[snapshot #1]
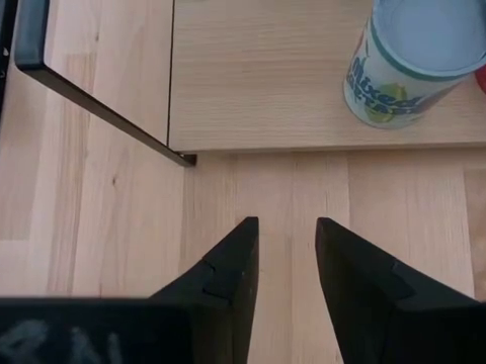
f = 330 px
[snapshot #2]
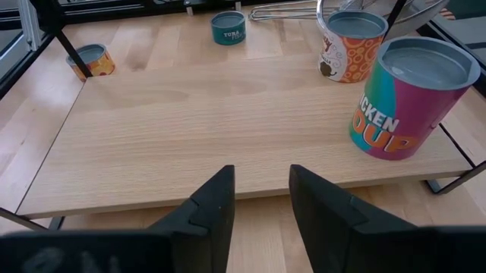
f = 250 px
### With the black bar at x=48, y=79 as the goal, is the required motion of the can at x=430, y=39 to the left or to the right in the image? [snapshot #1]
left

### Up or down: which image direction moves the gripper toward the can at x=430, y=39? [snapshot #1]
up

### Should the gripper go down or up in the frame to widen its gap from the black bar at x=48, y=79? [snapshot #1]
down

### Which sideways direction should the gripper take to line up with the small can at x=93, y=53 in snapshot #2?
left

